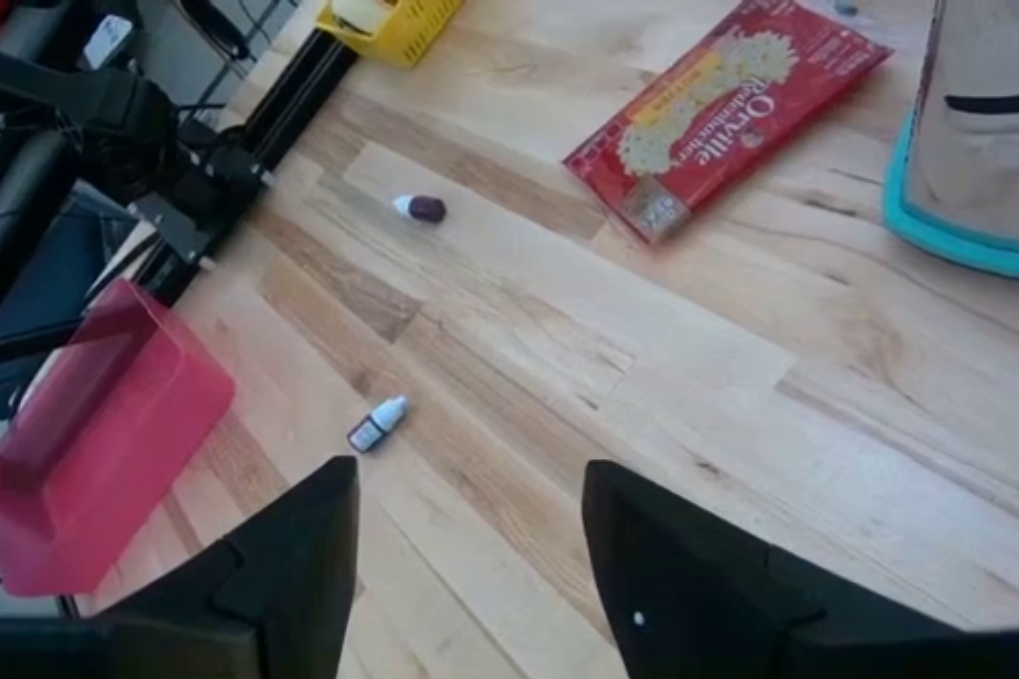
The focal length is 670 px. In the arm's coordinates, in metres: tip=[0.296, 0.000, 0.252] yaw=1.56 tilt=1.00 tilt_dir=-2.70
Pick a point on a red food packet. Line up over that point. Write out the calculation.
Red food packet: at (776, 60)
Spot straight below the gripper: (764, 644)
Offset right in the picture ≈ 0.085 m
Offset up in the picture ≈ 0.318 m
Picture right, in the arm's axes = (cos(yaw), sin(yaw)) = (cos(1.56), sin(1.56)) = (0.011, 1.000)
Picture up, in the arm's axes = (-sin(yaw), cos(yaw)) = (-1.000, 0.011)
Move = offset right × picture right + offset up × picture up = 0.085 × (0.011, 1.000) + 0.318 × (-1.000, 0.011) = (-0.317, 0.088) m
Goal = tip + move = (0.296, 0.000) + (-0.317, 0.088) = (-0.021, 0.088) m
Length of the move = √((-0.317)² + 0.088²) = 0.329 m
Lined up before moving (within 0.02 m)? 0.329 ≥ 0.02, so no
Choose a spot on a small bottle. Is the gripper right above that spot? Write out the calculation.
Small bottle: at (380, 421)
Spot straight below the gripper: (764, 644)
Offset right in the picture ≈ -0.204 m
Offset up in the picture ≈ 0.156 m
Picture right, in the arm's axes = (cos(yaw), sin(yaw)) = (cos(1.56), sin(1.56)) = (0.011, 1.000)
Picture up, in the arm's axes = (-sin(yaw), cos(yaw)) = (-1.000, 0.011)
Move = offset right × picture right + offset up × picture up = -0.204 × (0.011, 1.000) + 0.156 × (-1.000, 0.011) = (-0.158, -0.202) m
Goal = tip + move = (0.296, 0.000) + (-0.158, -0.202) = (0.138, -0.202) m
Length of the move = √((-0.158)² + (-0.202)²) = 0.256 m
Lined up (within 0.02 m)? 0.256 ≥ 0.02, so no
